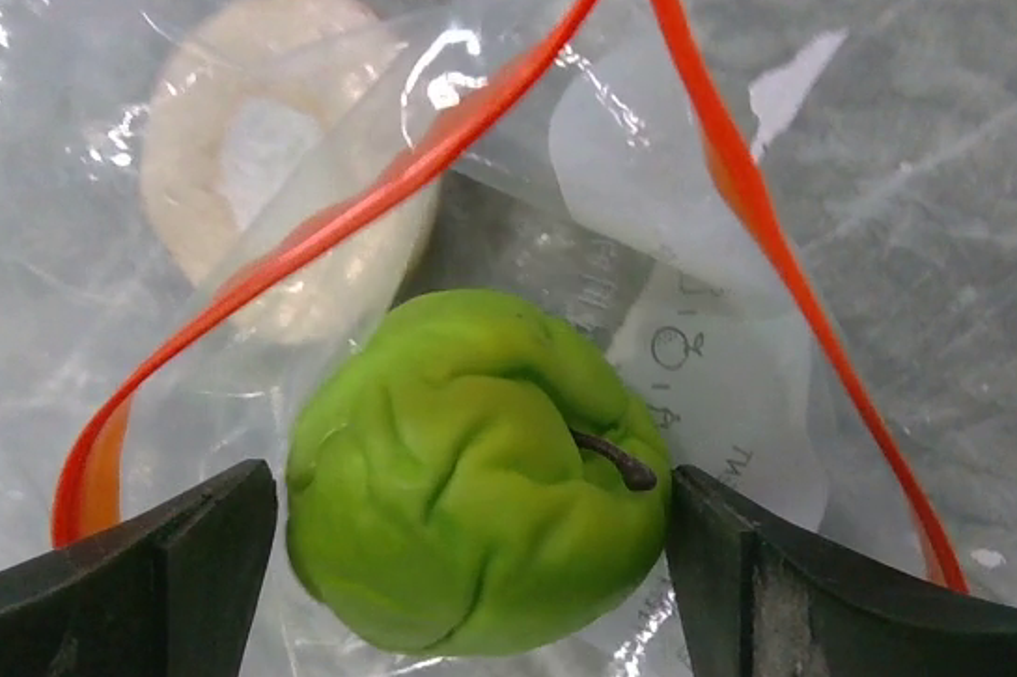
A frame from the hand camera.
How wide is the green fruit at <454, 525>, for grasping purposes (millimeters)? About 62 mm across.
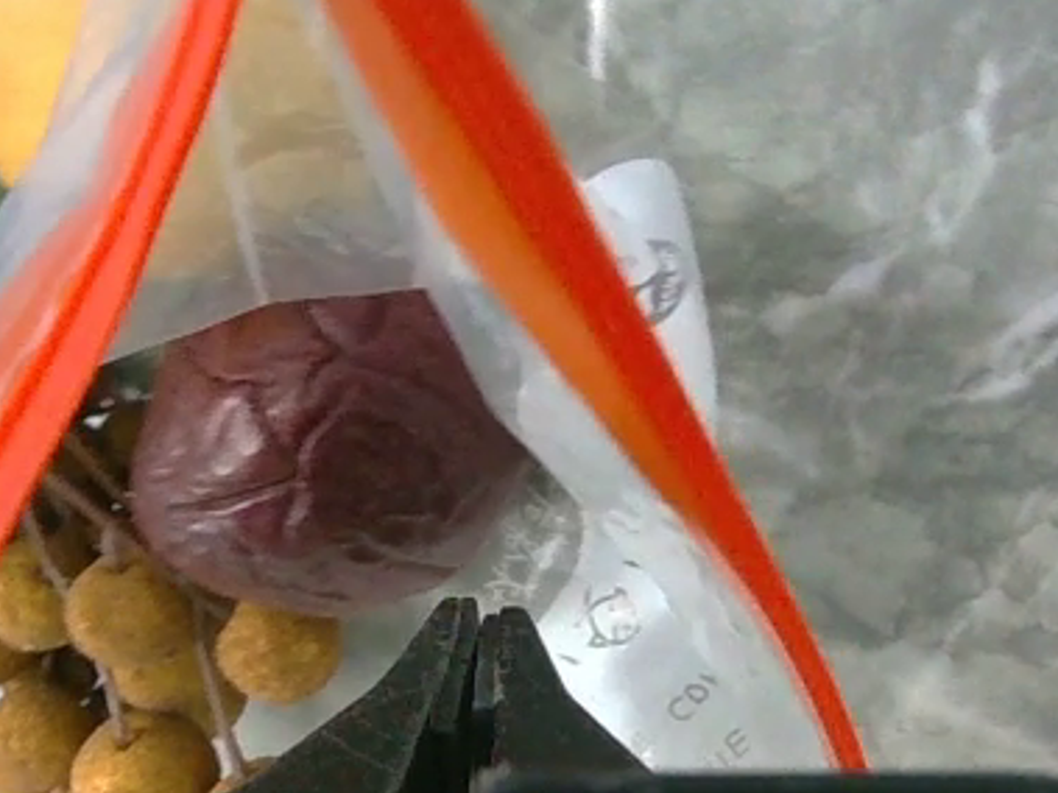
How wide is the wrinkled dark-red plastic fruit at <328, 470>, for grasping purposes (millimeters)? About 59 mm across.
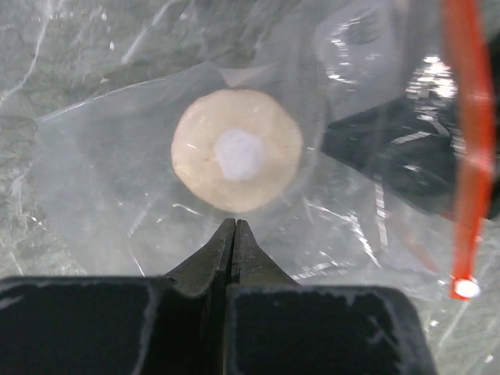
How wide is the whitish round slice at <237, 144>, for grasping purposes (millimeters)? About 76 mm across.
